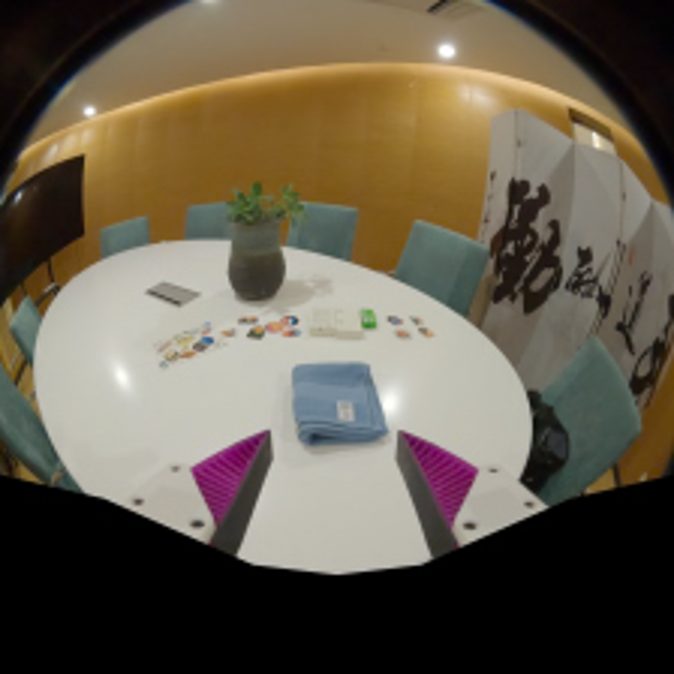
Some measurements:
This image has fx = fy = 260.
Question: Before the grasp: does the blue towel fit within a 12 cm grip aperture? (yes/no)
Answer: no

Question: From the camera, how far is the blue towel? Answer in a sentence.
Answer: That's 49.2 cm.

